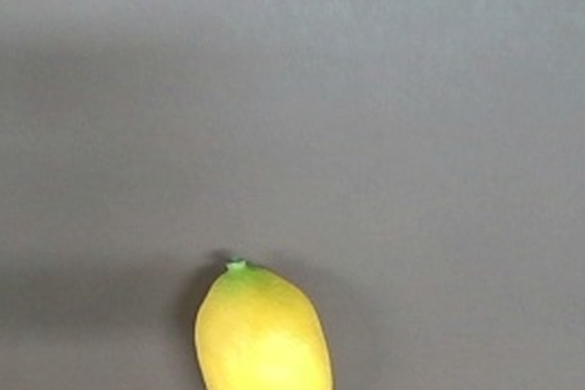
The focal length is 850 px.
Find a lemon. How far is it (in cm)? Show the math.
Pixel: (259, 338)
Endpoints: (200, 367), (322, 332)
Size in pixels = √((322 − 200)² + (367 − 332)²) = 127 px
Actual size ≈ 5.7 cm
Distance = focal length × actual size ÷ size in pixels = 850 × 5.7 ÷ 127 = 38.1 cm
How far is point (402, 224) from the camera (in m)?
0.415
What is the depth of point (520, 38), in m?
0.386
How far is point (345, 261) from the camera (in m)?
0.421
